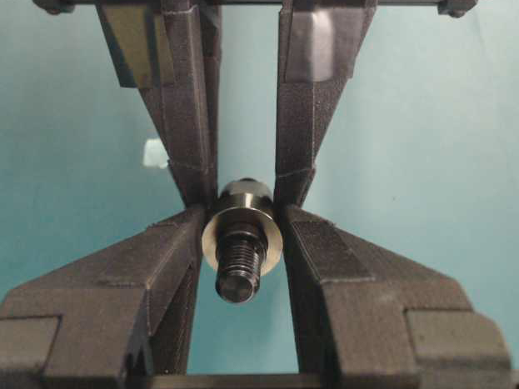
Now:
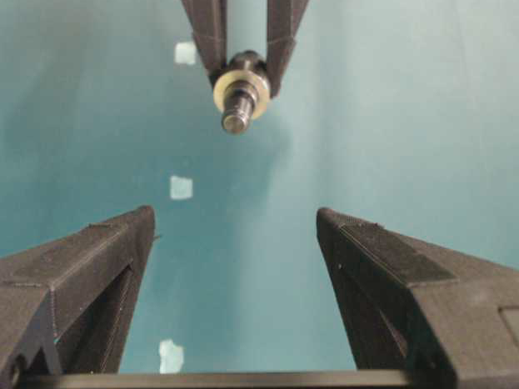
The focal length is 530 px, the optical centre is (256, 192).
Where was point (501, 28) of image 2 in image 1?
out of view
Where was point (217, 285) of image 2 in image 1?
out of view
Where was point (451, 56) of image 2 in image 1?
[494, 140]
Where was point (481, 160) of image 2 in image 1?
out of view
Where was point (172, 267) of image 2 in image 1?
out of view
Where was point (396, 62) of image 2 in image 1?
[428, 150]
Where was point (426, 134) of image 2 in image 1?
[469, 244]
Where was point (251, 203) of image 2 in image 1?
[247, 346]
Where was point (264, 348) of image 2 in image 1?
out of view
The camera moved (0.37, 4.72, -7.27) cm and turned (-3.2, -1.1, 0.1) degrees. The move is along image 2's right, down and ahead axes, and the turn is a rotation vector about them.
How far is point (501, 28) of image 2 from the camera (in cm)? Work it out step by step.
Same point in image 1: out of view, so can't triangulate
Depth ≈ 37.3 cm
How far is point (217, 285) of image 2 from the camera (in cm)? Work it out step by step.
Same point in image 1: out of view, so can't triangulate
Depth ≈ 28.2 cm
